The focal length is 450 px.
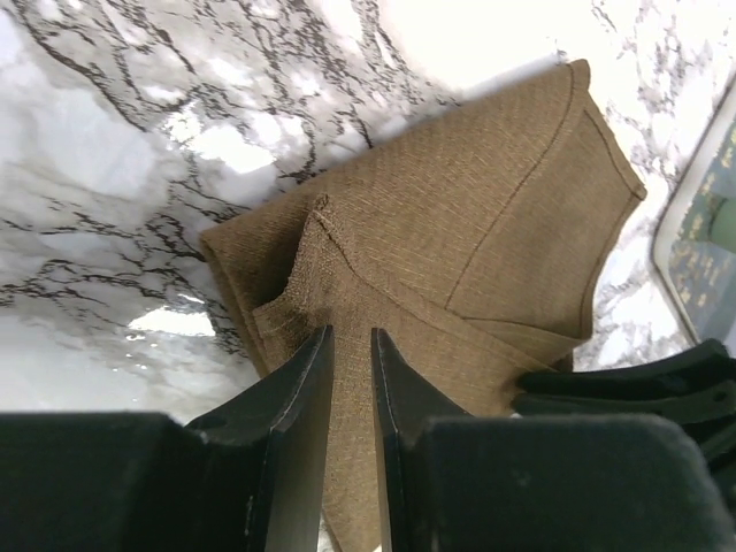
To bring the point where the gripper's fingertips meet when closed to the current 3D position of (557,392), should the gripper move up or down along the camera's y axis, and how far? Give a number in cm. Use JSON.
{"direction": "down", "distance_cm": 5.9}

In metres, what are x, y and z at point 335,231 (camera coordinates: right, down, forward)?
(-0.014, -0.019, 0.173)

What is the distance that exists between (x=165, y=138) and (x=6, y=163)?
4.0 centimetres

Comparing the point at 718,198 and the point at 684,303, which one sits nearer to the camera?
the point at 718,198

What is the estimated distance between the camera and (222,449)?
0.043 metres

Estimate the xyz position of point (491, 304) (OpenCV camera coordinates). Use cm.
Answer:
(7.3, 1.4, 27.3)

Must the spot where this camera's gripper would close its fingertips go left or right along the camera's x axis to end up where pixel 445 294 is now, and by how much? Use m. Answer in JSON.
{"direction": "right", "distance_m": 0.046}

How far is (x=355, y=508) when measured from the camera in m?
0.243

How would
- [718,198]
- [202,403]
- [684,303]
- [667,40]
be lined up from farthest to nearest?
[684,303], [718,198], [667,40], [202,403]

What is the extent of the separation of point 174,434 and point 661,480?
3.7 cm

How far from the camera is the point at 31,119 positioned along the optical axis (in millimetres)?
116

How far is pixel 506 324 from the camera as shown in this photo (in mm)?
290

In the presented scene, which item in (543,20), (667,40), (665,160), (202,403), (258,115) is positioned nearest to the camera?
(258,115)

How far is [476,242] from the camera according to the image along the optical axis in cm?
24.1

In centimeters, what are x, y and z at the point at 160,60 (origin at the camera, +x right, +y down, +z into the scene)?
(-6.1, -6.4, 12.9)

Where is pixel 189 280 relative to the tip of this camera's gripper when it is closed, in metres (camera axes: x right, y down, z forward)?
(-0.057, -0.019, 0.007)

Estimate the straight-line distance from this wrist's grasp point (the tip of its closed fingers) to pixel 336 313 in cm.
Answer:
4.0

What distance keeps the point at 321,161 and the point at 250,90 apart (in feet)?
0.121

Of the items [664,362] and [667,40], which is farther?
[667,40]

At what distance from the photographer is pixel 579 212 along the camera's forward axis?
306mm

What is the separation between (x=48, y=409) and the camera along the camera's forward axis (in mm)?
142

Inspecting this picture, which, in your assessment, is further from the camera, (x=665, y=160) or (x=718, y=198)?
(x=718, y=198)

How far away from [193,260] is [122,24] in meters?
0.071

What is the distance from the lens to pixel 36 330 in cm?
13.2

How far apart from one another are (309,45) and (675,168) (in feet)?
1.256

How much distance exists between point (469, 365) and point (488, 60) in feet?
0.561

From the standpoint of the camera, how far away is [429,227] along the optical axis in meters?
0.212
